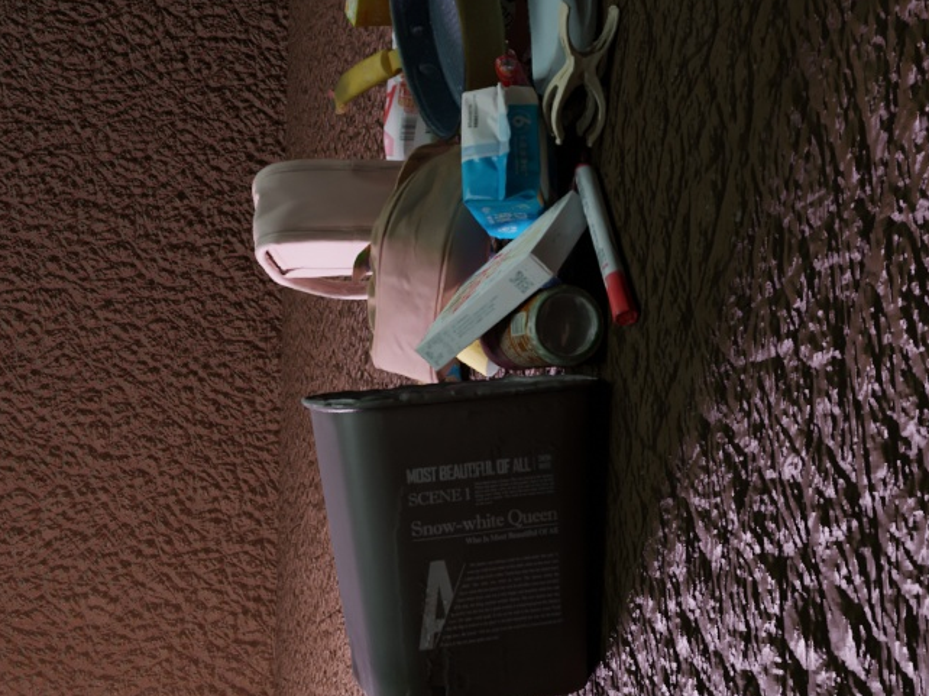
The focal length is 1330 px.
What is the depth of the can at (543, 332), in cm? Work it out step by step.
Opposite edges: (484, 336), (603, 336)
Actual span ≈ 8.8 cm
Span in pixels = 603 − 484 = 119 px
Distance from the camera = focal length × actual span / span in pixels = 1330 × 8.8 / 119 = 98.4 cm
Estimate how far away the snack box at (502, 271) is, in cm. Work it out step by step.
Opposite edges: (420, 356), (585, 215)
Actual span ≈ 16.0 cm
Span in pixels = √((585 − 420)² + (356 − 215)²) = 217 px
Distance from the camera = focal length × actual span / span in pixels = 1330 × 16.0 / 217 = 98.1 cm
